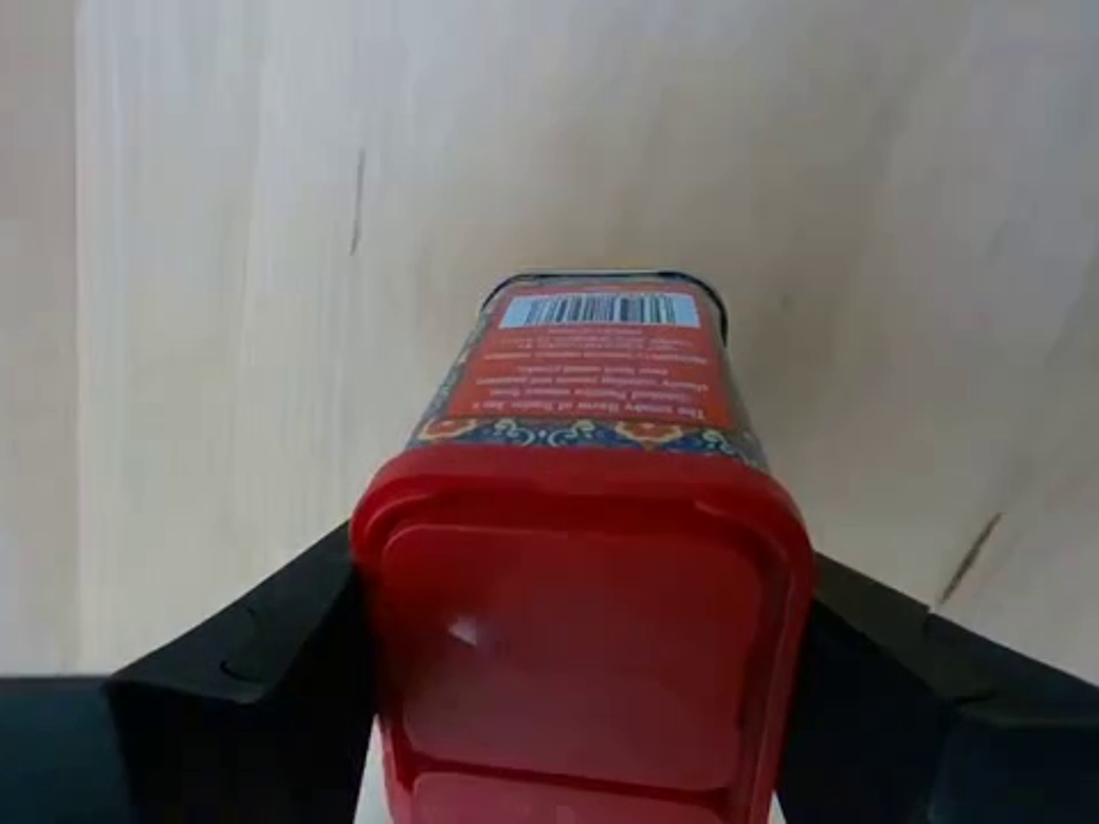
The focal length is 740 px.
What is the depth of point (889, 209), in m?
0.158
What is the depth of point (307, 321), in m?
0.188
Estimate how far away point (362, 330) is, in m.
0.186
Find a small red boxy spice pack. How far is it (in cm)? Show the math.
Position in the image: (582, 550)
Edges: (353, 548), (809, 548)
Apparent size = 809 - 353 = 456 px
Actual size ≈ 4.5 cm
Distance = focal length * actual size / apparent size = 740 * 4.5 / 456 = 7.3 cm
